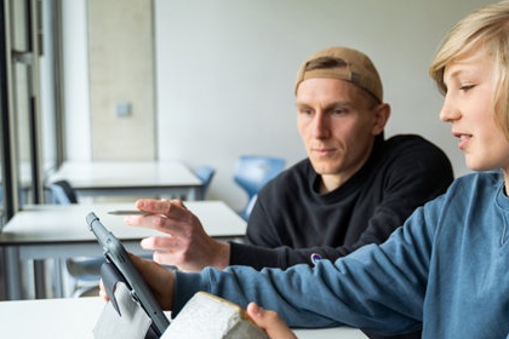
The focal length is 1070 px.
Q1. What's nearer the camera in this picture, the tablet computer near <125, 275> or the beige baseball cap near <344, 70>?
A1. the tablet computer

